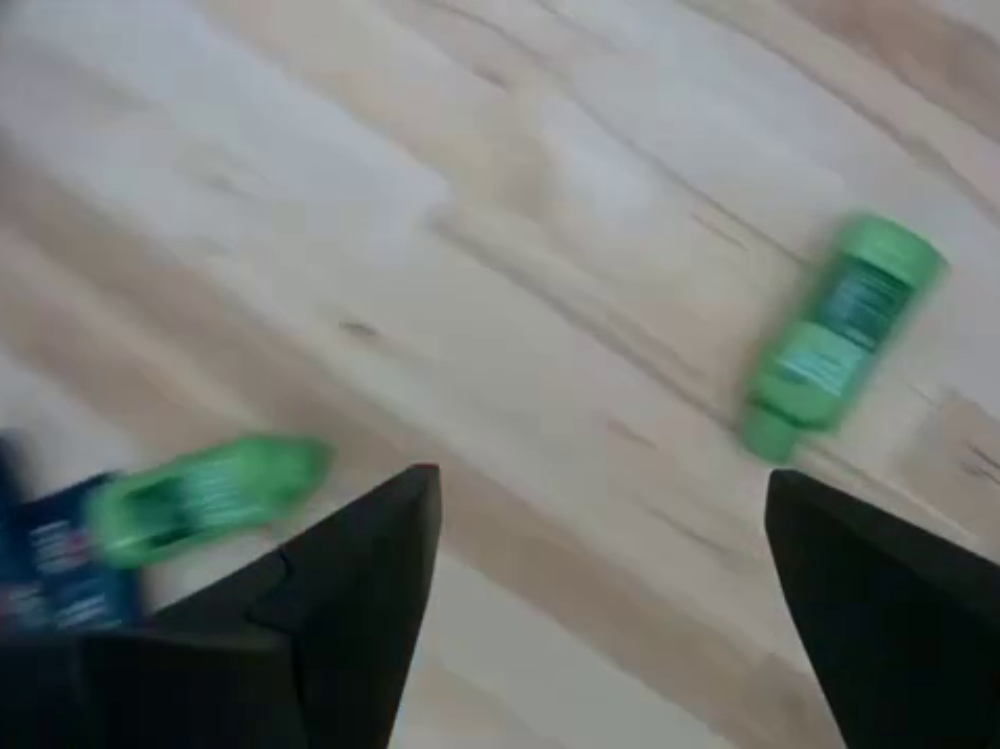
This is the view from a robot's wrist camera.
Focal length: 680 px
the green bottle at (881, 273)_width:
3.1 centimetres
the cap at (770, 436) distance from viewpoint:
26.6 centimetres
the green bottle at (881, 273) overall length:
10.1 centimetres
the green bottle at (881, 273) camera depth:
24.9 centimetres
